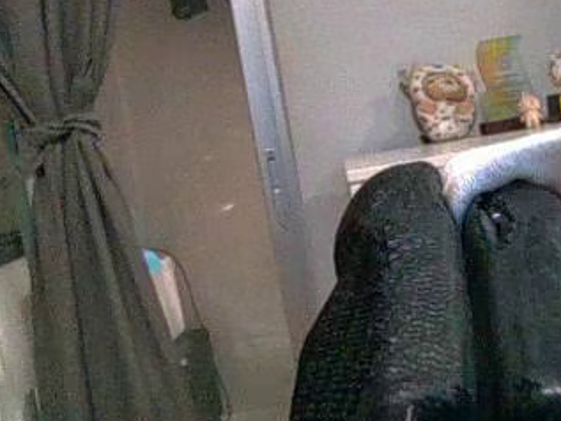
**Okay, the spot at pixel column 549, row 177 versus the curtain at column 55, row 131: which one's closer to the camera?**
The spot at pixel column 549, row 177.

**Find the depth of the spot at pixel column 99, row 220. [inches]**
Close to 49.2 inches.

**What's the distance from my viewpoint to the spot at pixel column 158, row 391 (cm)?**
About 125.1 centimetres.

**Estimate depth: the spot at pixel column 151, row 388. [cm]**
Maybe 124.8 centimetres.

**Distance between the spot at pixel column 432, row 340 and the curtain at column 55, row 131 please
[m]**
Looks like 1.261 metres.

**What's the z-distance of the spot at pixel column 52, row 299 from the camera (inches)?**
About 49.5 inches from the camera.

